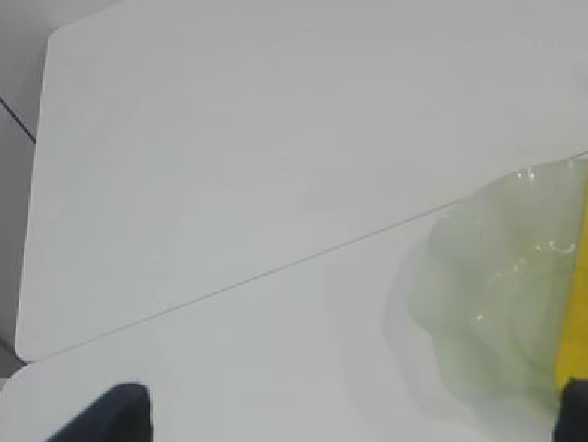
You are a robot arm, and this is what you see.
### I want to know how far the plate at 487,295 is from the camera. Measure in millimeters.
543mm

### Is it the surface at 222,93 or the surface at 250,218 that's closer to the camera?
the surface at 250,218

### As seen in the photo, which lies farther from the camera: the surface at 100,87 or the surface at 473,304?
the surface at 100,87

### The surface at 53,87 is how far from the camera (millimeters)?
993mm

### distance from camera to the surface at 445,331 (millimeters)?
499mm

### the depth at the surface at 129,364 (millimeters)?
634mm

